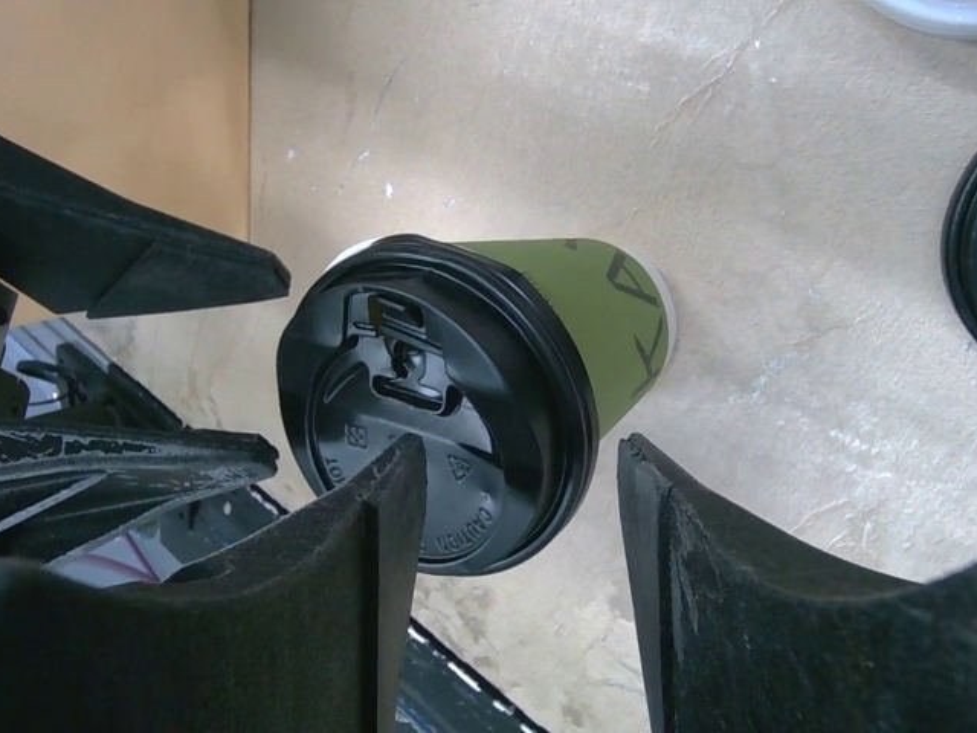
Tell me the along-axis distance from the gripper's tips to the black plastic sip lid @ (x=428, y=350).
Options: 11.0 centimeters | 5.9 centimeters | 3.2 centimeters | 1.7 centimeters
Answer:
1.7 centimeters
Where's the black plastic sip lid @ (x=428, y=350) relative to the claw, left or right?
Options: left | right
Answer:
left
